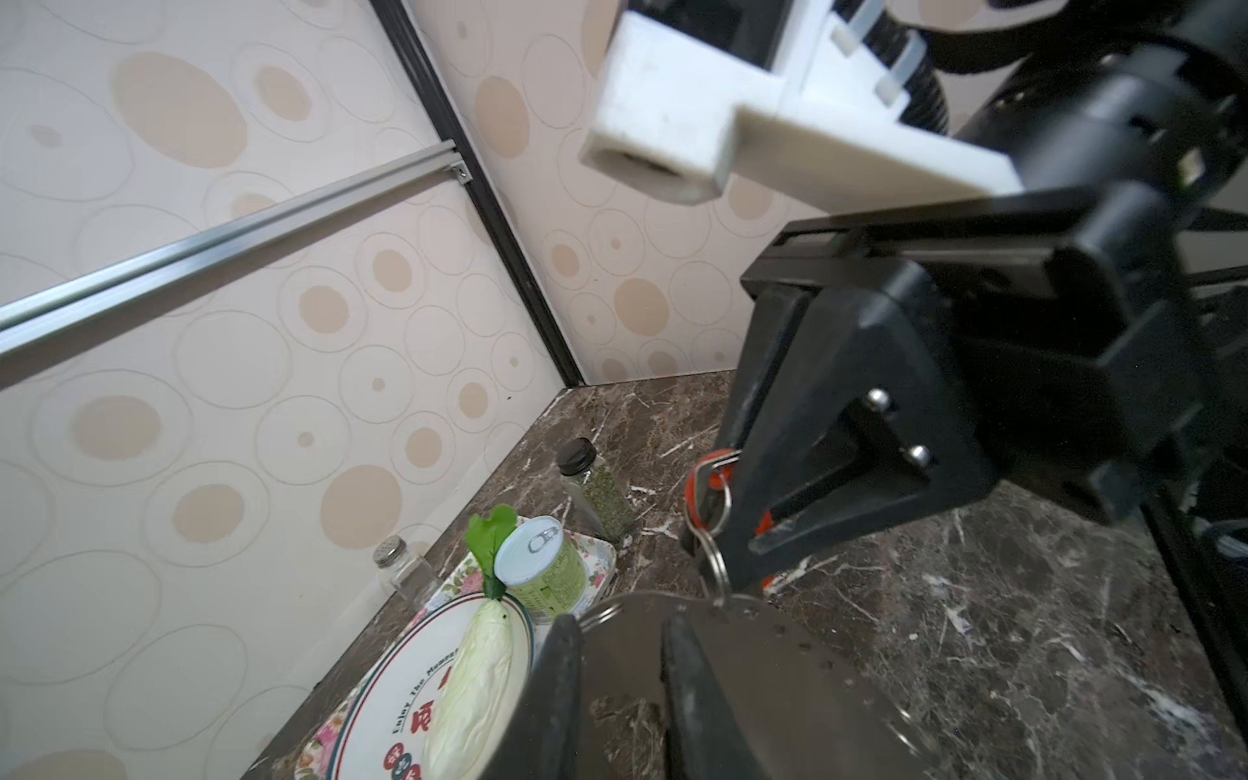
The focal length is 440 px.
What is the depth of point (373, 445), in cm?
60.9
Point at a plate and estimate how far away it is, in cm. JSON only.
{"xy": [379, 751], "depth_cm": 38.1}
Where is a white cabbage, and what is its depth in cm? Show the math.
Pixel: (465, 710)
Edge pixels: (447, 684), (498, 704)
Apparent span = √((498 − 447)² + (704 − 684)²) = 55 px
True span ≈ 4.3 cm
Distance = focal length × true span ÷ apparent span = 440 × 4.3 ÷ 55 = 34.4 cm
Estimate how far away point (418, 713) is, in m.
0.40
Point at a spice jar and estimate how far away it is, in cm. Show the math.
Pixel: (591, 485)
Edge pixels: (566, 443), (621, 535)
Apparent span = √((621 − 566)² + (535 − 443)²) = 107 px
True span ≈ 11.5 cm
Distance = focal length × true span ÷ apparent span = 440 × 11.5 ÷ 107 = 47.3 cm
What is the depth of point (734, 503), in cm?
11.4
